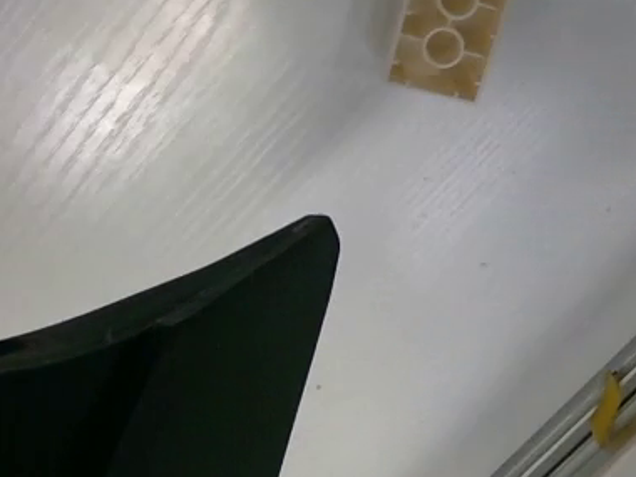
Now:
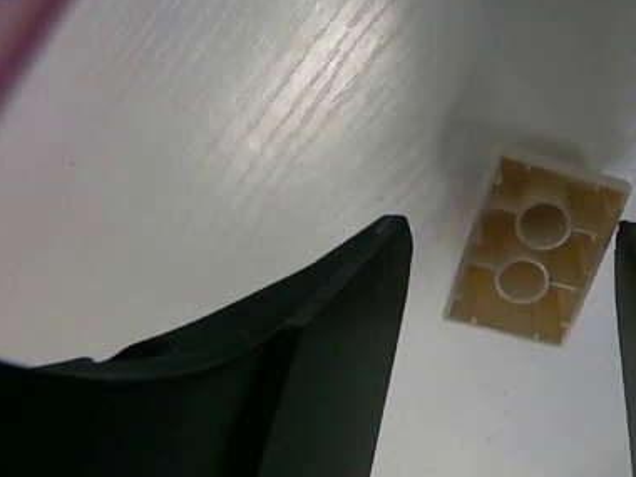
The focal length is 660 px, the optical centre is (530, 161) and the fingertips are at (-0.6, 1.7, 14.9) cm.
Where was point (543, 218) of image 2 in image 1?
out of view
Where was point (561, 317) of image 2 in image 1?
[475, 78]
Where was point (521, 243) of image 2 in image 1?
[441, 14]
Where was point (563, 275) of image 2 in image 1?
[474, 45]
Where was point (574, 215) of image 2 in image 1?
out of view
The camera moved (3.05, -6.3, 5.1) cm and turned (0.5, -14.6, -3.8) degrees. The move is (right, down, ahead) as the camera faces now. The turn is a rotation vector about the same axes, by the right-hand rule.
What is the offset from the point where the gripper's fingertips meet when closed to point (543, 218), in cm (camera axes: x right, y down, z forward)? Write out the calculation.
Same point in image 1: out of view, so can't triangulate
Depth by eye: about 15.2 cm
Right of the camera = (x - centre x) * depth / focal length = (543 - 530) * 15.2 / 660 = 0.3 cm
Down from the camera = (y - centre y) * depth / focal length = (218 - 161) * 15.2 / 660 = 1.3 cm
Offset = (right, down, depth) - fingertips = (0.3, 1.3, 15.2) - (-0.6, 1.7, 14.9) = (0.9, -0.4, 0.3) cm
Would closing now pinch that exact spot? yes
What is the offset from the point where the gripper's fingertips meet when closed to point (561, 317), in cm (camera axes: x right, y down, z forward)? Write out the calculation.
Same point in image 1: (475, 78)
Lens distortion: small
With the camera's turn undone = (475, 78) rotated by (-0.5, 14.6, 3.8) degrees = (650, 85)
Disparity in y = 85 - 317 = -232 px
Pixels from centre = 85 - 161 = -76 px
Depth = (focal length * move down - pixels from centre * move ahead) / disparity = (660 * (-6.3) - (-76) * 5.1) / (-232) = (-4158 - (-387.6)) / (-232) = -3770.4 / (-232) = 16.3 cm
Right of the camera = (x - centre x) * depth / focal length = (561 - 530) * 16.3 / 660 = 0.8 cm
Down from the camera = (y - centre y) * depth / focal length = (317 - 161) * 16.3 / 660 = 3.9 cm
Offset = (right, down, depth) - fingertips = (0.8, 3.9, 16.3) - (-0.6, 1.7, 14.9) = (1.4, 2.2, 1.4) cm
Would closing now pinch that exact spot? no
